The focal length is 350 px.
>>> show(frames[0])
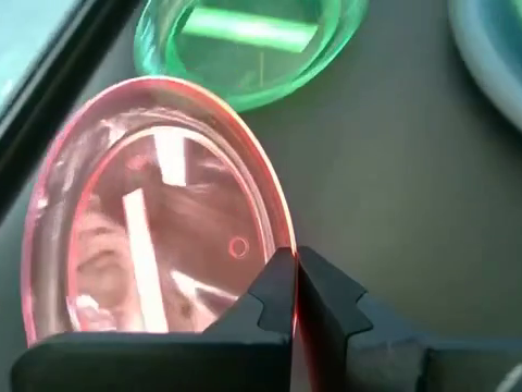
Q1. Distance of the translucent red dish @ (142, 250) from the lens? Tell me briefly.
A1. Around 5.2 inches.

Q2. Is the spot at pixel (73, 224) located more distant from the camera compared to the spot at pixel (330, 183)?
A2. no

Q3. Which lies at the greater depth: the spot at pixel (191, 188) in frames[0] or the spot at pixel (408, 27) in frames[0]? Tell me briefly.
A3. I think the spot at pixel (408, 27) in frames[0].

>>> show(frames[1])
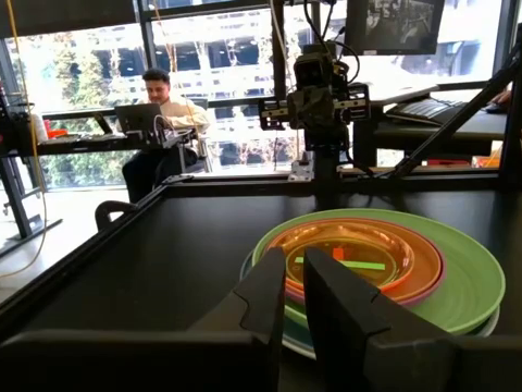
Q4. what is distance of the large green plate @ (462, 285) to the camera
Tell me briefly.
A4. That's 14.1 inches.

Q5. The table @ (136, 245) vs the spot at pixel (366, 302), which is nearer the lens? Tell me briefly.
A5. The spot at pixel (366, 302), I think.

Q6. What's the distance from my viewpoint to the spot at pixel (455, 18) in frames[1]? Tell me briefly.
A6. The spot at pixel (455, 18) in frames[1] sits about 112.1 inches away.

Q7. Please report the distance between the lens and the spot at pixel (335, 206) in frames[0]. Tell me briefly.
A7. The depth is 7.3 inches.

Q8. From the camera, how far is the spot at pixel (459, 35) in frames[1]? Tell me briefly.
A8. Somewhere near 113.5 inches.

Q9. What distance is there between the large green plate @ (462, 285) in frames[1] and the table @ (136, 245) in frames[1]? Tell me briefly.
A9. My estimate is 17.6 inches.

